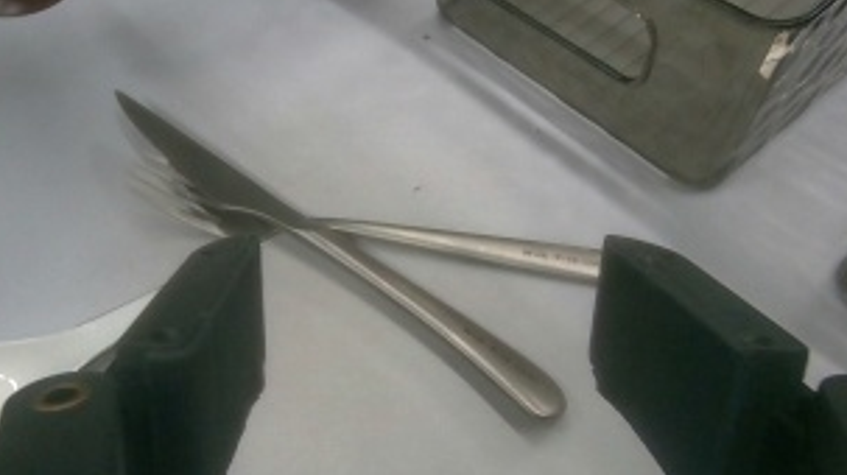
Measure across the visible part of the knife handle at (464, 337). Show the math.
Actual size ≈ 10.4 cm
Edges: (323, 230), (561, 411)
Size in pixels = sqrt((561 - 323)^2 + (411 - 230)^2) = 299 px
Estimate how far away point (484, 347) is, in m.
0.197
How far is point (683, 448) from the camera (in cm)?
7.8
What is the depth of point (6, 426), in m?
0.062
